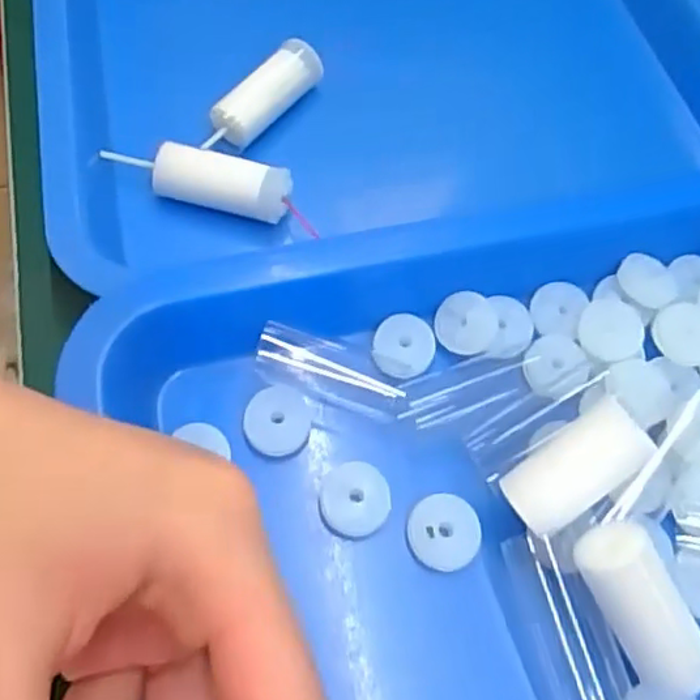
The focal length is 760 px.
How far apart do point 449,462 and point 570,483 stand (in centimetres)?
4.7

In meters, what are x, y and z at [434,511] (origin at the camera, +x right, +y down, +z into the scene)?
(0.025, 0.047, 0.235)

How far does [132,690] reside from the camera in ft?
0.55

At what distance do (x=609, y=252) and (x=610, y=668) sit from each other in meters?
0.13

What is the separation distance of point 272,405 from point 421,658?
8.5cm

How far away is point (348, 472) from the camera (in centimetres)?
23.7

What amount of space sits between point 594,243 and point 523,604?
12.1 cm

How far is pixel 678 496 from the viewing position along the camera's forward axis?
241 mm

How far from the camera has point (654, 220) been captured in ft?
0.87

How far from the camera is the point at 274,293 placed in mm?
240

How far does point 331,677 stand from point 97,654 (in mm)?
89

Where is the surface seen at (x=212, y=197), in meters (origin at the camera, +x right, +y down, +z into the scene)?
(-0.051, -0.057, 0.274)

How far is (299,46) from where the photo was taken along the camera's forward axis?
11.39 inches

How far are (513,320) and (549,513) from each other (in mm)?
75

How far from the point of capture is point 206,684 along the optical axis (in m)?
0.17

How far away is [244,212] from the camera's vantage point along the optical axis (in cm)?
27.4

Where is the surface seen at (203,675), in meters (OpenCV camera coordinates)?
(-0.030, 0.066, 0.166)

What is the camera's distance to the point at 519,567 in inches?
9.14
